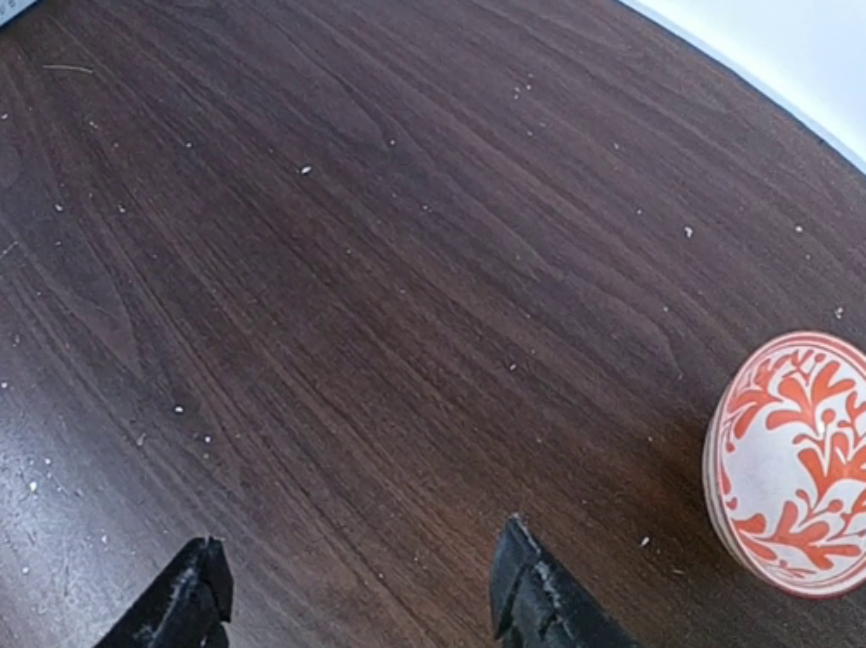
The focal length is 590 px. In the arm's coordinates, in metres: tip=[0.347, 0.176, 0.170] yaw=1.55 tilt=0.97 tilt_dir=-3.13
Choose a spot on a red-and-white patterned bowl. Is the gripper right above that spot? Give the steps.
Red-and-white patterned bowl: pixel (801, 435)
Spot straight below the gripper: (380, 574)
Gap right in the picture ≈ 0.207 m
Gap up in the picture ≈ 0.035 m
Picture right, in the arm's axes = (cos(yaw), sin(yaw)) = (cos(1.55), sin(1.55)) = (0.021, 1.000)
Picture up, in the arm's axes = (-sin(yaw), cos(yaw)) = (-1.000, 0.021)
Move = gap right × picture right + gap up × picture up = 0.207 × (0.021, 1.000) + 0.035 × (-1.000, 0.021) = (-0.031, 0.208) m
Goal = tip + move = (0.347, 0.176) + (-0.031, 0.208) = (0.316, 0.384) m
Distance to move = √((-0.031)² + 0.208²) = 0.210 m
Lined up (within 0.02 m)? 0.210 ≥ 0.02, so no
